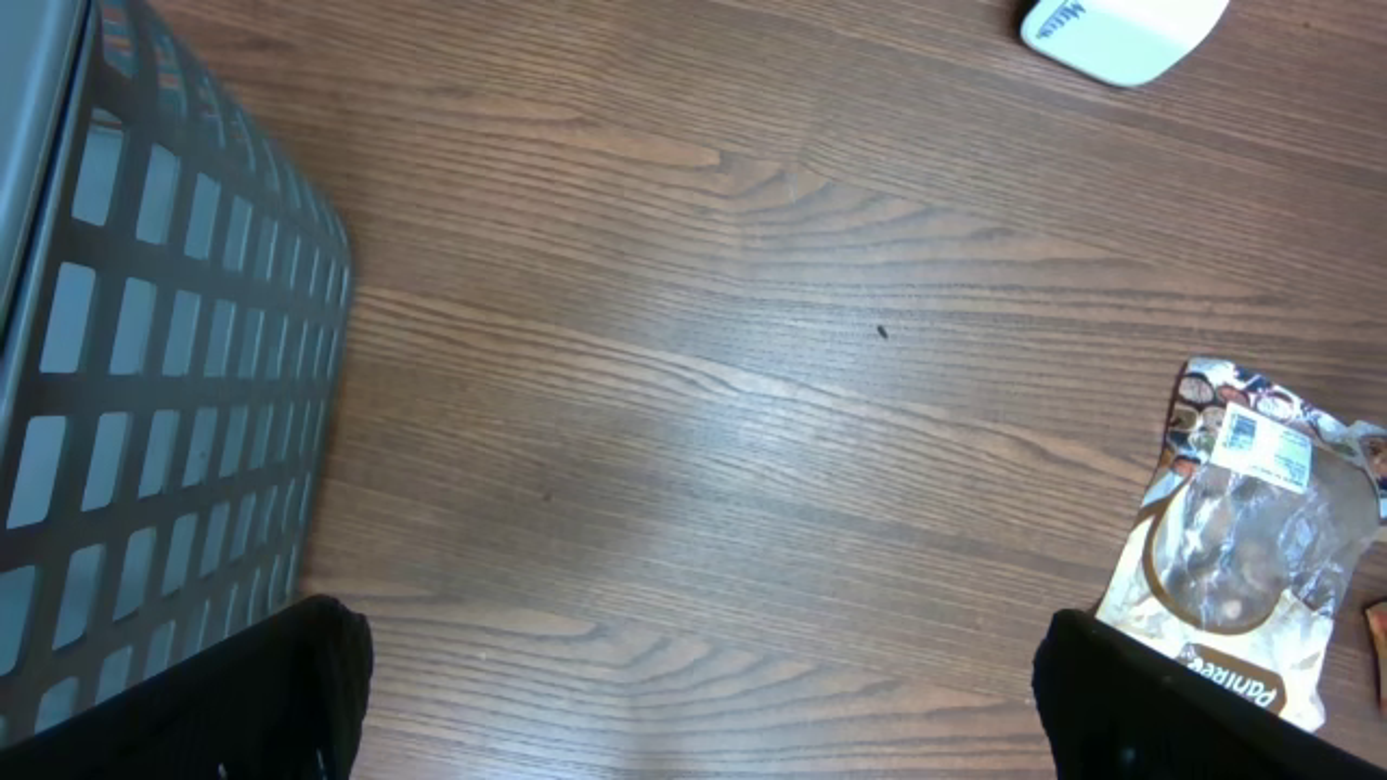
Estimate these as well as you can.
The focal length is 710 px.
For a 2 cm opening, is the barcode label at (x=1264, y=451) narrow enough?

No.

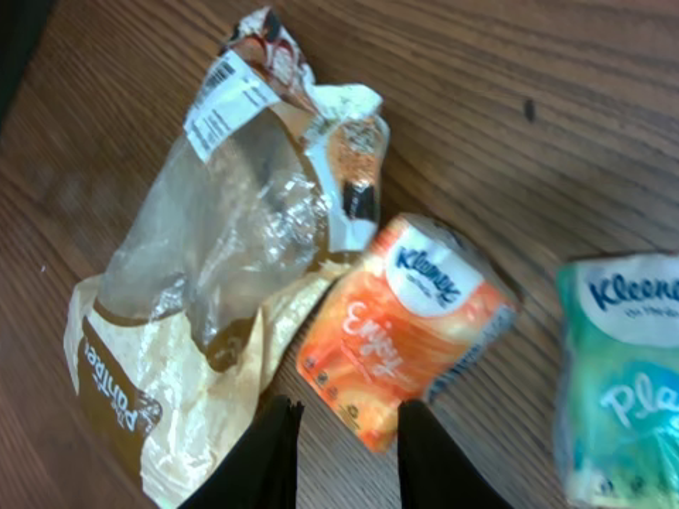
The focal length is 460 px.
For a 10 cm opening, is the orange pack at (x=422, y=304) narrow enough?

Yes.

